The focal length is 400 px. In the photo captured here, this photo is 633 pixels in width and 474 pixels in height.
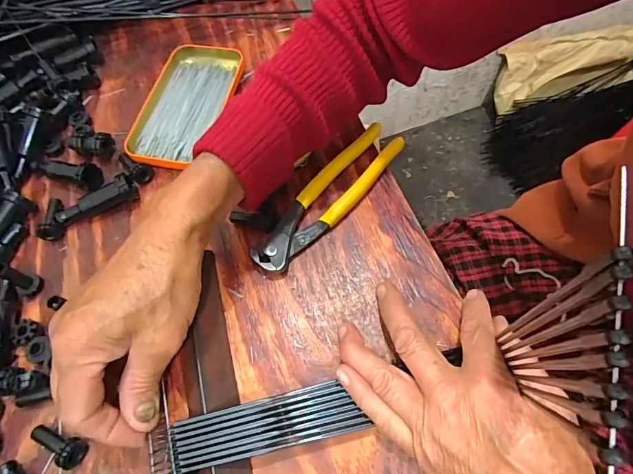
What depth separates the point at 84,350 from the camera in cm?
21.3

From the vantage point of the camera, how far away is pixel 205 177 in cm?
24.2

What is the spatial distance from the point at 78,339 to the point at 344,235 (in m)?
0.195

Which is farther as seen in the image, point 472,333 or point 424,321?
point 424,321

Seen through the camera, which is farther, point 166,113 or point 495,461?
point 166,113

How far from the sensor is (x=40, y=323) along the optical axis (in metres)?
0.305

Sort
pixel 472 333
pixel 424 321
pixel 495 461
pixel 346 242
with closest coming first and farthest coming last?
1. pixel 495 461
2. pixel 472 333
3. pixel 424 321
4. pixel 346 242

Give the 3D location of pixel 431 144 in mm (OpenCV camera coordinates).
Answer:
(371, -298, 1302)

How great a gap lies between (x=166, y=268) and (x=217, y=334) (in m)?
0.083

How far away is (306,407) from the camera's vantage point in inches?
10.16

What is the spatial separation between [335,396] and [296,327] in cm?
5.8

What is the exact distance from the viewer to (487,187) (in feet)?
3.979

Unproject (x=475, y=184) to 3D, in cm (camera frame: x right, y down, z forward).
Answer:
(47.6, -15.8, 121.5)

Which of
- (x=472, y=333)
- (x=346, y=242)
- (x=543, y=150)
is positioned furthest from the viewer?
(x=543, y=150)

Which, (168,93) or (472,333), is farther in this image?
(168,93)

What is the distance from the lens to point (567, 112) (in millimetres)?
1125

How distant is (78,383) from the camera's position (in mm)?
216

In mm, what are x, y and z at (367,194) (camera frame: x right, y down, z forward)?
(43, -36, 341)

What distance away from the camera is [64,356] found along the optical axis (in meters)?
0.211

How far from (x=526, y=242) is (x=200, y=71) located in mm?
403

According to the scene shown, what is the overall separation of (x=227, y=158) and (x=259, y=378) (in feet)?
0.496

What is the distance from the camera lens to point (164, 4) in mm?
458

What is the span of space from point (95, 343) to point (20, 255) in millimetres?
183
